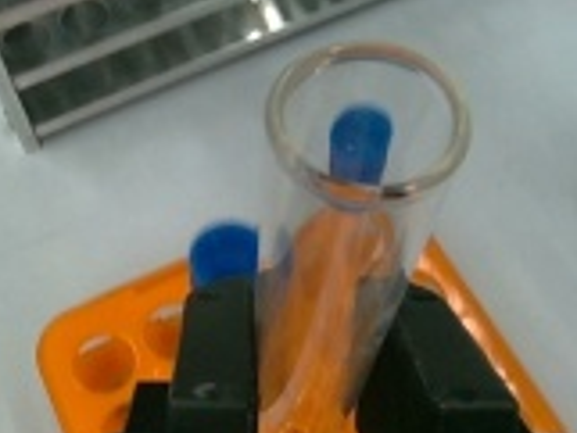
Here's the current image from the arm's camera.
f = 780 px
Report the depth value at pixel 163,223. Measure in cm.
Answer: 30.1 cm
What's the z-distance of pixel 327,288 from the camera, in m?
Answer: 0.071 m
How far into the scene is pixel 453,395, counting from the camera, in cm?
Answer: 7.4 cm
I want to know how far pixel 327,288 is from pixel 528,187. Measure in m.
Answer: 0.259 m
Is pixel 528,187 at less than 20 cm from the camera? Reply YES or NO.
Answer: NO
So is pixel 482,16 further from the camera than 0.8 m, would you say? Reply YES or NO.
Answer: NO
